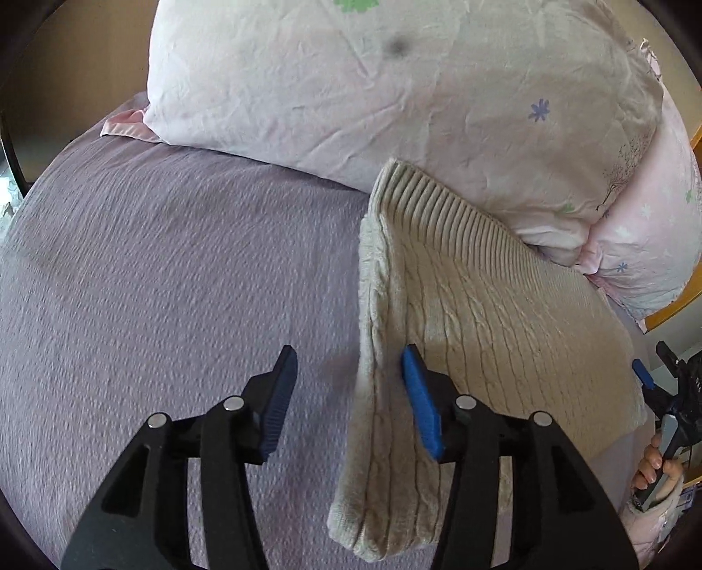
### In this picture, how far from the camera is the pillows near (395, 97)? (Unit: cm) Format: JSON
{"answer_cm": 12.6}

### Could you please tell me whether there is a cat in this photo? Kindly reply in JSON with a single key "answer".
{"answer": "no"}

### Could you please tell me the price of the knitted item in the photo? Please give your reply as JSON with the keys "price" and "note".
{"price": null, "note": "Sorry, the price can't be told from the photo."}

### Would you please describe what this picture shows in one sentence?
A cream cable-knit garment lies on a purplish-grey sheet beside pale floral pillows, with dark gripper fingers in the foreground and a hand holding a similar device at the right edge.

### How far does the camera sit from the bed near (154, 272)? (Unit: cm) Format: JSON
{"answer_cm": 12.8}

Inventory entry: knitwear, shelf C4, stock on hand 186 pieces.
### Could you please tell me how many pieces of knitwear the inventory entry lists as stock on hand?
186 pieces

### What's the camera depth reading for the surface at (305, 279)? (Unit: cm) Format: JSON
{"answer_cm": 15.7}

